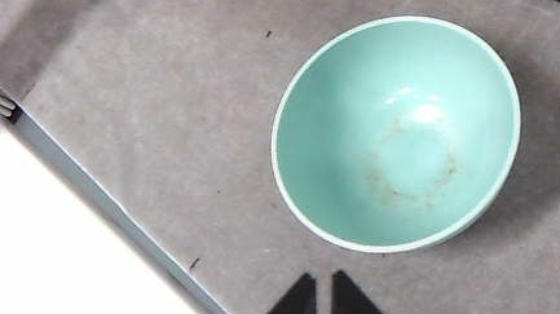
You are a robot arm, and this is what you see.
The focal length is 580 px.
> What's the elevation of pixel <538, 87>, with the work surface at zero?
0.0 inches
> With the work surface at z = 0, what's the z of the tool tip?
7.2 inches
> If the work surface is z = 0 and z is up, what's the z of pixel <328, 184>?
0.9 inches
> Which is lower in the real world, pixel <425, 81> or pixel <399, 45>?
Pixel <425, 81>
